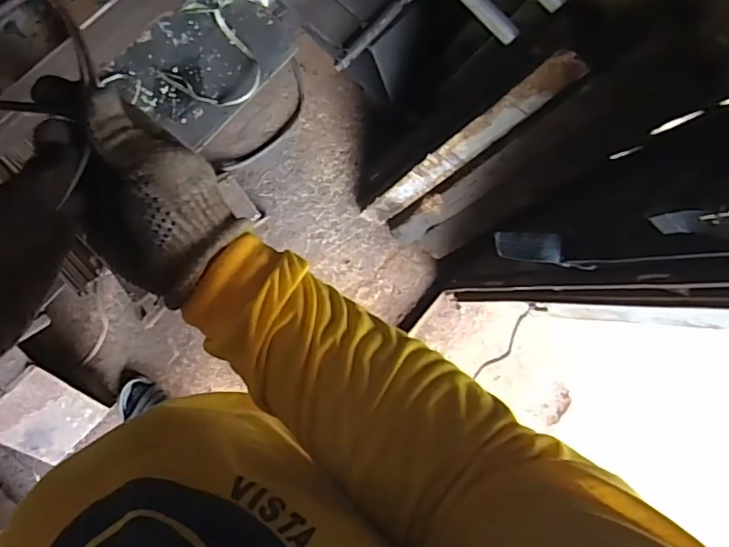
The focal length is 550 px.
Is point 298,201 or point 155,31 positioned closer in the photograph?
point 155,31

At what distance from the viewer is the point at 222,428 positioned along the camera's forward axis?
37.4cm

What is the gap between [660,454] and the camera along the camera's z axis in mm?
1290

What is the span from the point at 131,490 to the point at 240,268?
13.3 centimetres

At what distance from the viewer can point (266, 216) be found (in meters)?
1.28

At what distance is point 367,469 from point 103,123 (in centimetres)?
24.4

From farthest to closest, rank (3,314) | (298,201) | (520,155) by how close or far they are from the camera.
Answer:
(298,201) > (520,155) > (3,314)

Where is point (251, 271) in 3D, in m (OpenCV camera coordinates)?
(-0.067, -0.002, 0.315)

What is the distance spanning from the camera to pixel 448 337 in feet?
4.61

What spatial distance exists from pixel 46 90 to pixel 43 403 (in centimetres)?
88.8

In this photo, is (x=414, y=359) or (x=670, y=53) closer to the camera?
(x=414, y=359)

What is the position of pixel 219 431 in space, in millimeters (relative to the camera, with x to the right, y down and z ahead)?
(-99, 104, 368)

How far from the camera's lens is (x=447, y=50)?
1208 mm

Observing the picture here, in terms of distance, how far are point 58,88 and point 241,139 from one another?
1.01 metres

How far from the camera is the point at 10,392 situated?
36.59 inches

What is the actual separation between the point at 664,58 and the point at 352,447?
0.80m

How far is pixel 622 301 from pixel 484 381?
71.0 cm

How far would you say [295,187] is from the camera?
130.9cm

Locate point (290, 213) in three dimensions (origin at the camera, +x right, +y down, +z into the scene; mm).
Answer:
(-184, -147, 1303)

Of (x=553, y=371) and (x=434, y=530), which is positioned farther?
(x=553, y=371)

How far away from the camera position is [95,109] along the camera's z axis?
28.1 cm

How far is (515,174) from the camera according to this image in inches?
41.59

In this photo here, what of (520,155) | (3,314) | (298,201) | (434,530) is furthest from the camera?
(298,201)
